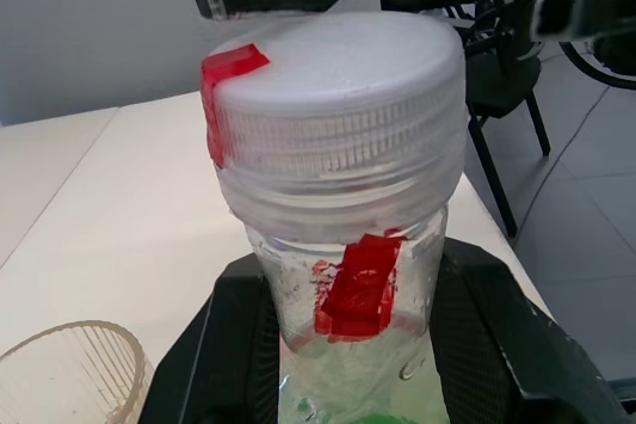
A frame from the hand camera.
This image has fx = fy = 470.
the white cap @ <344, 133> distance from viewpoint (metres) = 0.055
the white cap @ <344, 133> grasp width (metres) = 0.032
